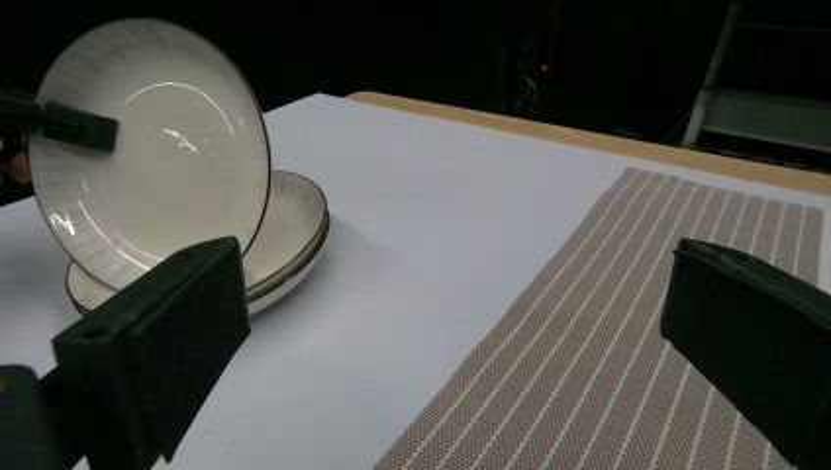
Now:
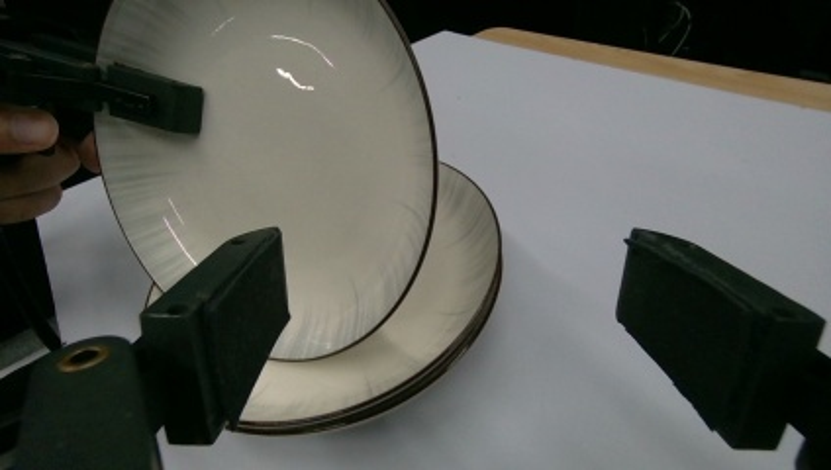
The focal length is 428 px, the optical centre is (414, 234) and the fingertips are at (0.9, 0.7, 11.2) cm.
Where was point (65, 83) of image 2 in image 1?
[12, 113]
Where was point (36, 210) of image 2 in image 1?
out of view
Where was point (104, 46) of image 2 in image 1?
[43, 91]
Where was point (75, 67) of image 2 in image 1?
[21, 103]
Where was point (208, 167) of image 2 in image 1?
[117, 176]
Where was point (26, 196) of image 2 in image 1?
out of view
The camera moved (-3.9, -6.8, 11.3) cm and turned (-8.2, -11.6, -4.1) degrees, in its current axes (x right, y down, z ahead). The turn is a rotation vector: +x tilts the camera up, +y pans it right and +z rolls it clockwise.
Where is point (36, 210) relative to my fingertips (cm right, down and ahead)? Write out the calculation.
Match in image 1: out of view, so can't triangulate
Depth ≈ 24.1 cm
Right of the camera ≈ -21.6 cm
Down from the camera ≈ -1.4 cm
Offset = (right, down, depth) − fingertips = (-21.6, -1.4, 24.1) − (0.9, 0.7, 11.2) = (-22.5, -2.1, 12.9) cm
Between the fingers? no
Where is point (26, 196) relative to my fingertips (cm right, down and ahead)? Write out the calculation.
Match in image 1: out of view, so can't triangulate
Depth ≈ 23.6 cm
Right of the camera ≈ -21.7 cm
Down from the camera ≈ -2.1 cm
Offset = (right, down, depth) − fingertips = (-21.7, -2.1, 23.6) − (0.9, 0.7, 11.2) = (-22.6, -2.8, 12.4) cm
Between the fingers? no
